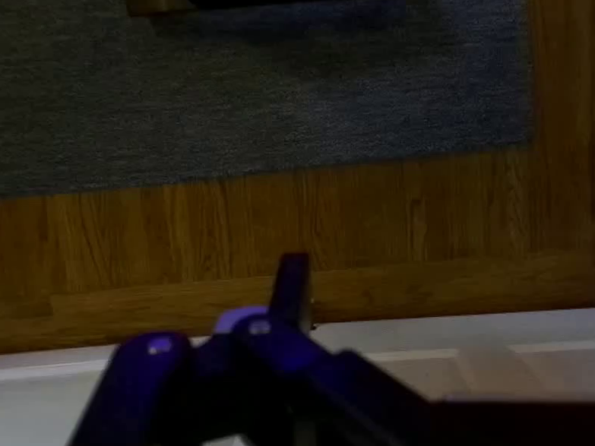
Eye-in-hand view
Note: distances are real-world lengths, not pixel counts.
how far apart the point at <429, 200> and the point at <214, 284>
Around 1.9 ft, point to point.

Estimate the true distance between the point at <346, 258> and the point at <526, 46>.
Around 2.2 ft, point to point.

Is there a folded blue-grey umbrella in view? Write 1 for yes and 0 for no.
0

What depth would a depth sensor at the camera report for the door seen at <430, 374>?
Looks like 3.5 ft.

